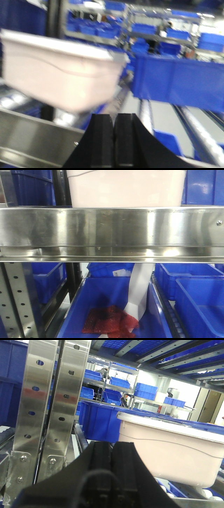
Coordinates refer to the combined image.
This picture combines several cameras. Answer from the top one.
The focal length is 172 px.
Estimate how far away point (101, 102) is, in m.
0.44
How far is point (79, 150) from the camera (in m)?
0.08
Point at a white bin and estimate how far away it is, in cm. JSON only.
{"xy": [59, 71], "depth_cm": 35.9}
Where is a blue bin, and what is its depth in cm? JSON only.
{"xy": [178, 82], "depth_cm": 62.0}
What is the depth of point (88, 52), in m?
0.33
